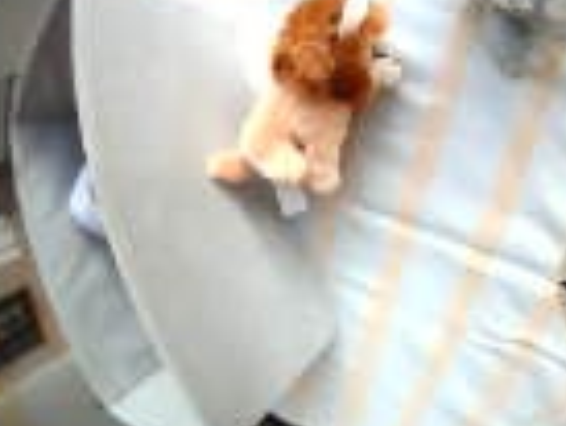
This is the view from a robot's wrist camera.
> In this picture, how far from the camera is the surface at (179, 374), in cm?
16.7
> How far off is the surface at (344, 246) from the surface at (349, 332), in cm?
8.9
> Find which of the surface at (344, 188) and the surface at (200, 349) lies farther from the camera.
surface at (344, 188)
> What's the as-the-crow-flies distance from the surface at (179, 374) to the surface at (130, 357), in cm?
23.7
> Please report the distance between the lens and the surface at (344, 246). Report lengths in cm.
26.6
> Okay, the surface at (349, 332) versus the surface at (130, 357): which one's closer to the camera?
surface at (349, 332)
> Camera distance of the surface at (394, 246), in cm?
23.9
